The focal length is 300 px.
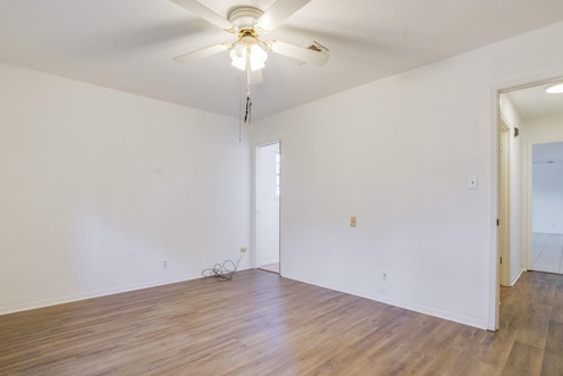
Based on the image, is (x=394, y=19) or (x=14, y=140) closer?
(x=394, y=19)

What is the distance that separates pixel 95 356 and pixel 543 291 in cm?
489

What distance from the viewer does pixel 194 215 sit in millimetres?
4466

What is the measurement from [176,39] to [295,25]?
102cm

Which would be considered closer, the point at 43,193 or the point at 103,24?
the point at 103,24

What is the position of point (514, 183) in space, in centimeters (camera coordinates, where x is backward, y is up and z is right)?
(-420, 5, 333)

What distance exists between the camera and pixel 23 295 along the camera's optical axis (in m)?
3.07

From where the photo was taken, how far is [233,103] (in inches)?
170

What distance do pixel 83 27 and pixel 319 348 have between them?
3125 millimetres

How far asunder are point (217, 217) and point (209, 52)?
2.86 m

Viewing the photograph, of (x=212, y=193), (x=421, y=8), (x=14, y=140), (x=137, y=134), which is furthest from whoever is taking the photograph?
(x=212, y=193)

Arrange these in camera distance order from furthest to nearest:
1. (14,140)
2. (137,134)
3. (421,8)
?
(137,134), (14,140), (421,8)

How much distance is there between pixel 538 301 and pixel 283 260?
124 inches

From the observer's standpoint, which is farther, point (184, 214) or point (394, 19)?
point (184, 214)

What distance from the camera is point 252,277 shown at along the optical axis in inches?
175

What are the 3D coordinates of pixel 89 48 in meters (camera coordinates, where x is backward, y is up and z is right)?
(-2.76, 1.24, -1.72)

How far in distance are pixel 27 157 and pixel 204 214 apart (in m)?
2.17

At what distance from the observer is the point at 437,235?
2.89 metres

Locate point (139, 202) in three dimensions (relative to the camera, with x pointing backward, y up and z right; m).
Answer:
(-3.93, -0.21, -1.87)

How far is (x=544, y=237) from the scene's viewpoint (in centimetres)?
873

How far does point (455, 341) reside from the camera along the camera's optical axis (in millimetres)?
2327

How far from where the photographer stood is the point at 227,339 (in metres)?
2.42

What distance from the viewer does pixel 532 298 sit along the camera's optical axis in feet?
11.1
